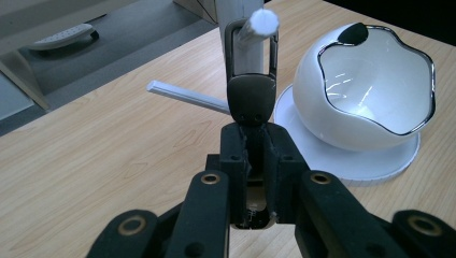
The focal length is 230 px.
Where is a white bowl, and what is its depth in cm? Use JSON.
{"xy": [365, 82], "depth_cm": 28.0}
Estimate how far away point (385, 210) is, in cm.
23.2
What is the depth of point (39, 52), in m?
1.624
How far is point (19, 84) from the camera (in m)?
1.110
